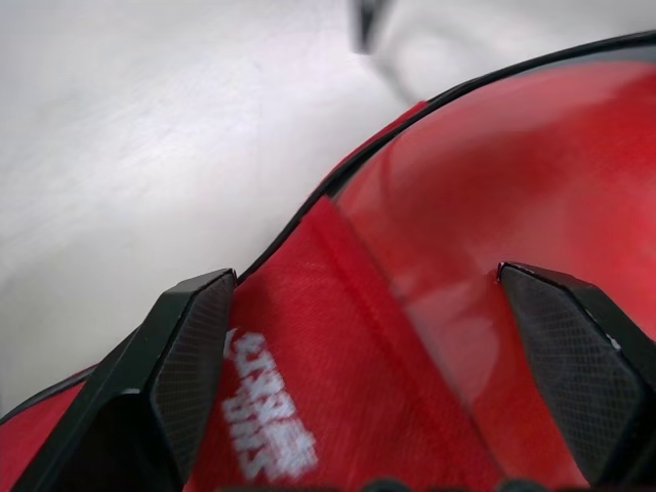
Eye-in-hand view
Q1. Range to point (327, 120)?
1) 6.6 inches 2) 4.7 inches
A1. 1

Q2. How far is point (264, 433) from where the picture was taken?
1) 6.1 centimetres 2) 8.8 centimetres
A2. 2

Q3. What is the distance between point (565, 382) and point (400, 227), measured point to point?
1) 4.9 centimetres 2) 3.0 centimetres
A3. 1

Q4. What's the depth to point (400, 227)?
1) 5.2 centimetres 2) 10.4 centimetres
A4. 2

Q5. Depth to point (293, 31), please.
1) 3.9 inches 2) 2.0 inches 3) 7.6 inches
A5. 3

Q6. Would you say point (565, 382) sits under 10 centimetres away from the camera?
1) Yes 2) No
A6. 1

